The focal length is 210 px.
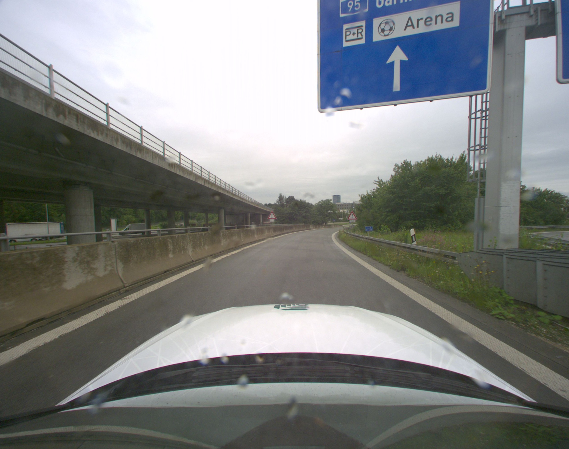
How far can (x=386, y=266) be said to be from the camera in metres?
7.44

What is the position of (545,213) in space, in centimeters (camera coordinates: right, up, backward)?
(4241, 157, -3508)

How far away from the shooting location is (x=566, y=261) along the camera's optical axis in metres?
3.23

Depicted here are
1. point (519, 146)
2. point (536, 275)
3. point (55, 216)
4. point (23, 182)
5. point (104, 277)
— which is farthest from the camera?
point (55, 216)

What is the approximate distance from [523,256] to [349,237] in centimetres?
1234

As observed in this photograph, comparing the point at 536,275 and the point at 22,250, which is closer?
the point at 22,250

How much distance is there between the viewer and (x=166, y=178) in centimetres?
1772

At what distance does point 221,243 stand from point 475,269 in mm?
9416

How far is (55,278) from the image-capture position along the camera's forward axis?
3404 millimetres

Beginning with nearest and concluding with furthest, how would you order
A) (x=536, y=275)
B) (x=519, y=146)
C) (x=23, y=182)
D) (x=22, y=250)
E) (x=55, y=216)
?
(x=22, y=250)
(x=536, y=275)
(x=519, y=146)
(x=23, y=182)
(x=55, y=216)

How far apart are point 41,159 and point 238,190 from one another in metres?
29.8

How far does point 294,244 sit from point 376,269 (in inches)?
313

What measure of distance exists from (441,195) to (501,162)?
17291 mm

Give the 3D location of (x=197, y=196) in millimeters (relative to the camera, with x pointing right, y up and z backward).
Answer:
(-12086, 3510, -28313)

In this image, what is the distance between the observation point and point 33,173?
984 centimetres

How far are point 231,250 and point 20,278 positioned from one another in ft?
27.0

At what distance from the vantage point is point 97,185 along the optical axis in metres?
13.9

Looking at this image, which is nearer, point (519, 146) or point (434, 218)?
point (519, 146)

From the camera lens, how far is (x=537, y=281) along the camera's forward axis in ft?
11.6

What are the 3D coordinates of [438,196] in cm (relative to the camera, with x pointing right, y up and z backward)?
(1395, 242, -1987)

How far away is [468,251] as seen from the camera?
4987mm

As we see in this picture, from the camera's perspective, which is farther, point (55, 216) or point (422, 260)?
point (55, 216)

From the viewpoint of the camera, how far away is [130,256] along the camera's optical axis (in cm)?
499
